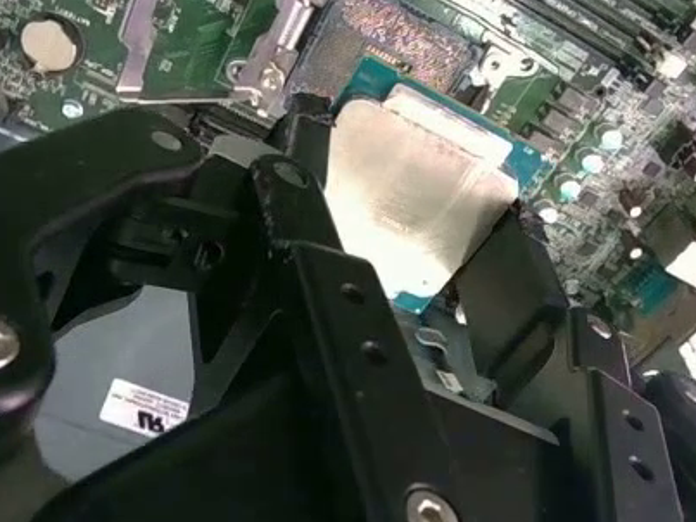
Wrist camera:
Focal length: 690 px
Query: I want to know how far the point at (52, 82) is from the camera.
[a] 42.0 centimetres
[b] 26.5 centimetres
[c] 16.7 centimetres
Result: [b]
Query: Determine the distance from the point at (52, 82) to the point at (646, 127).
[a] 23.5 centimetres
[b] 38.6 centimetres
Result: [a]
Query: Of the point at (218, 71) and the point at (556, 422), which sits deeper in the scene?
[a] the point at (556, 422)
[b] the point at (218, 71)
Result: [b]
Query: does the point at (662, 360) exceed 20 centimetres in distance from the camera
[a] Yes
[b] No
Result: [a]
